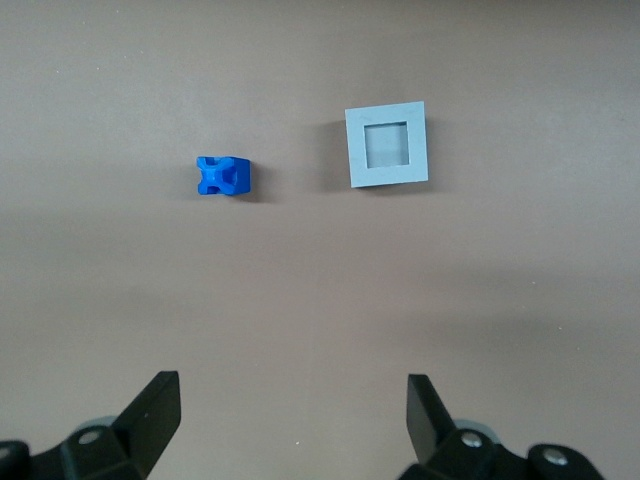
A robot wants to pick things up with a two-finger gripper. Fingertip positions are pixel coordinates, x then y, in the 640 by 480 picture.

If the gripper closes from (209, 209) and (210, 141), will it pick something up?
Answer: Yes

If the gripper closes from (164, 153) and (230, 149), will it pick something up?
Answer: No

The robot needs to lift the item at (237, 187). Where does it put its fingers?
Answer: [[188, 176], [255, 176]]

